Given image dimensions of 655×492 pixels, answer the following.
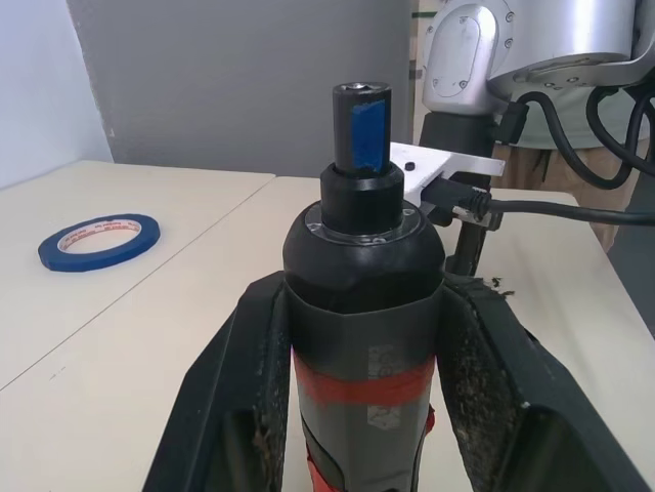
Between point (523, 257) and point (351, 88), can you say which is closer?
point (351, 88)

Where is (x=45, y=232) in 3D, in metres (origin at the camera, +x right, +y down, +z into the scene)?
(-0.326, -0.019, 0.458)

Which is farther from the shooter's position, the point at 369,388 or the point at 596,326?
the point at 596,326

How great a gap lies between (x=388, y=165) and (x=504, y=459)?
0.173 ft

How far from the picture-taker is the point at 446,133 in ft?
0.81

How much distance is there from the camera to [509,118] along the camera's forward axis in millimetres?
242

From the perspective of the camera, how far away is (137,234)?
440 millimetres

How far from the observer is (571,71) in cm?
20.0

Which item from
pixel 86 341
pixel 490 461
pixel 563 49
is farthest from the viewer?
pixel 86 341

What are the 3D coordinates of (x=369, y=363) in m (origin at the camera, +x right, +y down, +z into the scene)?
(0.008, 0.023, 0.080)

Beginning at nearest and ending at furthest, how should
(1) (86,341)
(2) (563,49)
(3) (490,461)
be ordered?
(3) (490,461), (2) (563,49), (1) (86,341)

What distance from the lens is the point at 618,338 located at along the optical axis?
278mm

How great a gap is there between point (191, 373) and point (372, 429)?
0.04 m

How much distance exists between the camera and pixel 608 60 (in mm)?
190

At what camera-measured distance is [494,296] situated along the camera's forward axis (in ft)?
0.25

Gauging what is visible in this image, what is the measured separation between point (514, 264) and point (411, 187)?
20.2 cm

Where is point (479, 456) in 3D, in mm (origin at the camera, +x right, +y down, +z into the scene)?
(26, 36, 69)

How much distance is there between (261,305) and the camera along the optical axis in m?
0.08

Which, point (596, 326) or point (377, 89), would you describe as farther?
point (596, 326)

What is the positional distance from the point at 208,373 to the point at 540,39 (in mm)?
218

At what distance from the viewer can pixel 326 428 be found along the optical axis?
92mm

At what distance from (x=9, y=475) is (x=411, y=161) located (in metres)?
0.26

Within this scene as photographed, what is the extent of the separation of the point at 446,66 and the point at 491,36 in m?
0.03
